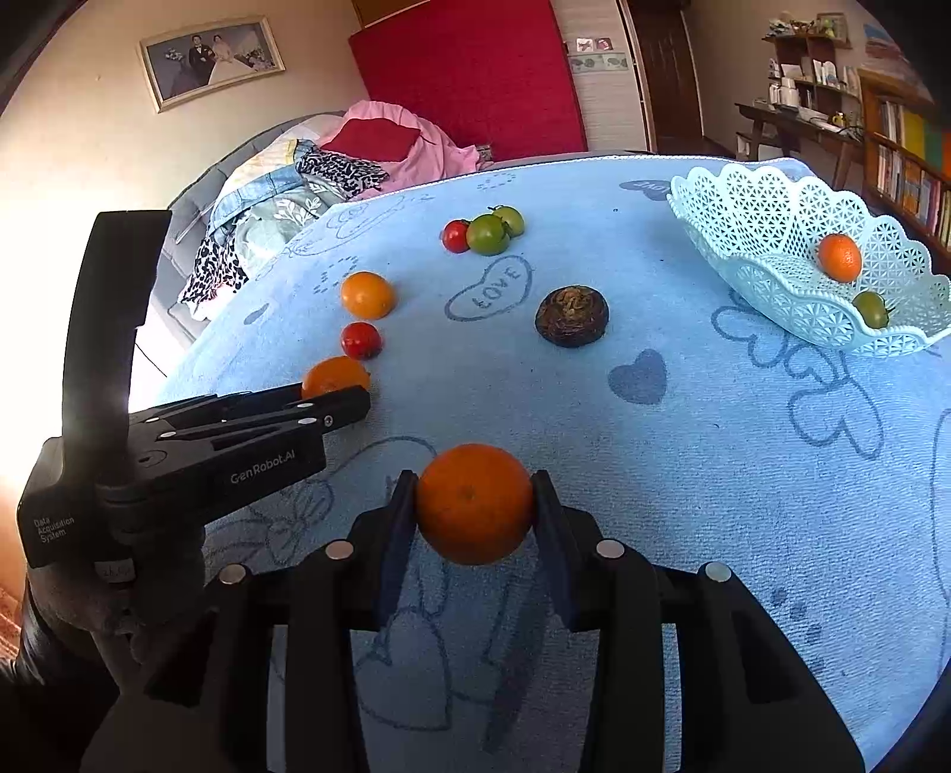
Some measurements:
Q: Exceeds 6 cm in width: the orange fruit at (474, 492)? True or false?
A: False
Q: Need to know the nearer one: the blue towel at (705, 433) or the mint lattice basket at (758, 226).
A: I'd say the blue towel.
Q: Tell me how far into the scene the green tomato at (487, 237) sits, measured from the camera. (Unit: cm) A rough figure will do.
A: It's about 27 cm away.
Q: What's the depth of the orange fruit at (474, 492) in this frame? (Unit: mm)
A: 102 mm or so.
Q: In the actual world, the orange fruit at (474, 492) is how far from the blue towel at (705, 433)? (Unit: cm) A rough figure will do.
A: It comes to 11 cm.
